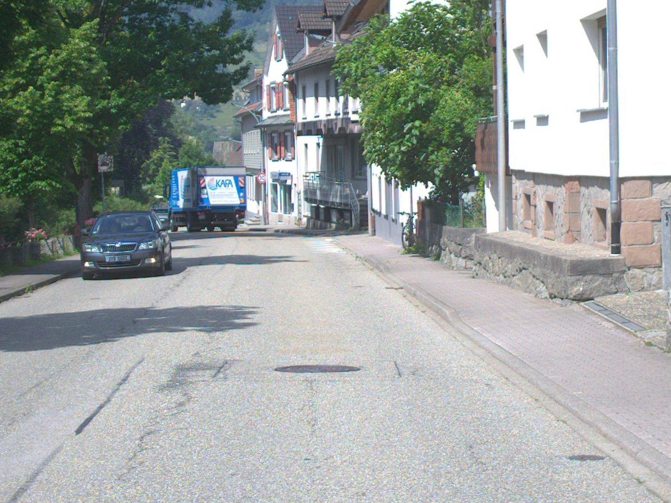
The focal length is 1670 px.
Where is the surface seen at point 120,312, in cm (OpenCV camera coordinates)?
(-318, 89, 2464)

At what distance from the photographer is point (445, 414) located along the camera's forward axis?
1248 centimetres

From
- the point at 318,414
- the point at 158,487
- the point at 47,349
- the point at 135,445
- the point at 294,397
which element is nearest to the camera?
the point at 158,487

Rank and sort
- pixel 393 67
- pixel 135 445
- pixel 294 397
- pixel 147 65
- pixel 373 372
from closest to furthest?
pixel 135 445 → pixel 294 397 → pixel 373 372 → pixel 393 67 → pixel 147 65

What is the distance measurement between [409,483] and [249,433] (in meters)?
2.31

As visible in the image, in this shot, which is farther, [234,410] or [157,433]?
[234,410]

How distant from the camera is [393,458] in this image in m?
10.3

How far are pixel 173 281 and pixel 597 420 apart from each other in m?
21.6

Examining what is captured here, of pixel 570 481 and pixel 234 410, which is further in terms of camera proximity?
pixel 234 410

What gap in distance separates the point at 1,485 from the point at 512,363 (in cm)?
806

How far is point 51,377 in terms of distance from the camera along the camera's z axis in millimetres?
15345

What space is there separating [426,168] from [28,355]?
72.6 feet

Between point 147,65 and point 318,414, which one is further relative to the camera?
point 147,65

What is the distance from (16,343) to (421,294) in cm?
963

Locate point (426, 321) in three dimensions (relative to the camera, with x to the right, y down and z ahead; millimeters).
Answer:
(1205, 926, 22220)

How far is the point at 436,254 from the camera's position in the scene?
40.4m

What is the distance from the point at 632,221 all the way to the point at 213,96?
4894 centimetres

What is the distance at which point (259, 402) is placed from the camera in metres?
13.2

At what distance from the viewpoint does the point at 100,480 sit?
30.9ft

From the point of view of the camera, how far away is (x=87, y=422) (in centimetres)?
1193

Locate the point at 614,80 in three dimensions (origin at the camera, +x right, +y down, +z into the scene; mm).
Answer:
(3980, -2430, 23783)

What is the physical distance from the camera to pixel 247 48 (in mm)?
68607

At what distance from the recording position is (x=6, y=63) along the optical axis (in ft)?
119
